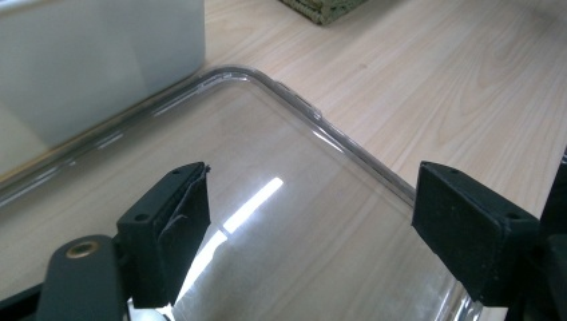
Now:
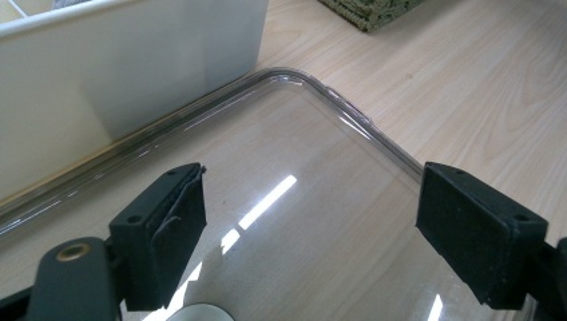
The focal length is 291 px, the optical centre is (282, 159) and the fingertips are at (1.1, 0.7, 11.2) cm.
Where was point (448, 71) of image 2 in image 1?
[403, 58]
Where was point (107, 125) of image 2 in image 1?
[39, 132]
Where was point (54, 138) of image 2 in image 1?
out of view
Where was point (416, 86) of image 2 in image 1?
[370, 75]
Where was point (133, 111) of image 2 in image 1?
[67, 116]
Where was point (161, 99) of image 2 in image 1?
[98, 103]
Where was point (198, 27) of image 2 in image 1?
[122, 28]
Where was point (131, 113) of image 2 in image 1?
[66, 118]
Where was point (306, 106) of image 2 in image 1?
[256, 102]
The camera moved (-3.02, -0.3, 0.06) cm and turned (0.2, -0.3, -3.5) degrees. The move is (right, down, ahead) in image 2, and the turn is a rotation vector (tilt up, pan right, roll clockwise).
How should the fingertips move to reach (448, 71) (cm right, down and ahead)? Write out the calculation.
Same point in image 1: (403, 58)
Lens distortion: small
Corrected for the turn = (403, 58) rotated by (-0.2, 0.3, 3.5) degrees = (411, 67)
Parallax in x = 411 − 448 = -37 px
Pixels from centre = 411 − 282 = 129 px
Depth = (focal length × move right − pixels from centre × move ahead) ÷ parallax = (291 × (-3.02) − 129 × 0.06) ÷ (-37) = (-878.82 − 7.74) ÷ (-37) = -886.56 ÷ (-37) = 24.0 cm
Right of the camera ≈ 13.8 cm
Down from the camera ≈ -7.4 cm
Offset = (right, down, depth) − fingertips = (13.8, -7.4, 24.0) − (1.1, 0.7, 11.2) = (12.7, -8.1, 12.8) cm
Is that point where the fingertips would close? no
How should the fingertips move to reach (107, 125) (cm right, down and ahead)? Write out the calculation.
Same point in image 1: (39, 132)
Lens distortion: small
Corrected for the turn = (39, 132) rotated by (-0.2, 0.3, 3.5) degrees = (44, 118)
Parallax in x = 44 − 107 = -63 px
Pixels from centre = 44 − 282 = -238 px
Depth = (focal length × move right − pixels from centre × move ahead) ÷ parallax = (291 × (-3.02) − (-238) × 0.06) ÷ (-63) = (-878.82 − (-14.28)) ÷ (-63) = -864.54 ÷ (-63) = 13.7 cm
Right of the camera = (x − centre x) × depth ÷ focal length = (107 − 282) × 13.7 ÷ 291 = -8.2 cm
Down from the camera = (y − centre y) × depth ÷ focal length = (125 − 159) × 13.7 ÷ 291 = -1.6 cm
Offset = (right, down, depth) − fingertips = (-8.2, -1.6, 13.7) − (1.1, 0.7, 11.2) = (-9.3, -2.3, 2.5) cm
Is that point where the fingertips would close? no
